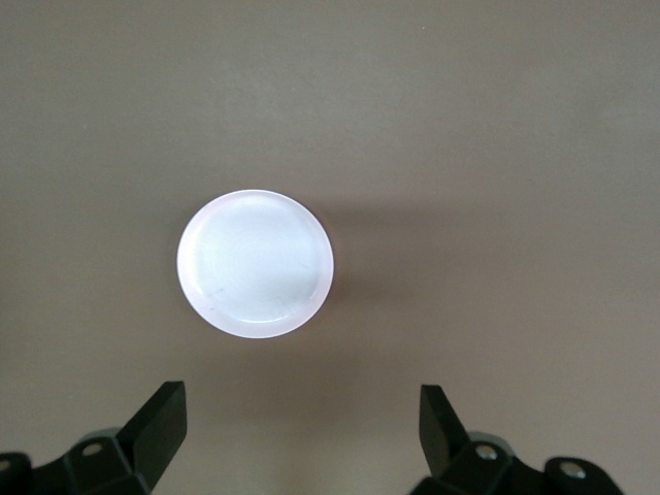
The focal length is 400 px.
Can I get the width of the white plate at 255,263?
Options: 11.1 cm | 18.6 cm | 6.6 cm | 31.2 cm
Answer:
18.6 cm
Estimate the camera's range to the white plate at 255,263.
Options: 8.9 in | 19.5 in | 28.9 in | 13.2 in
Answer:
19.5 in
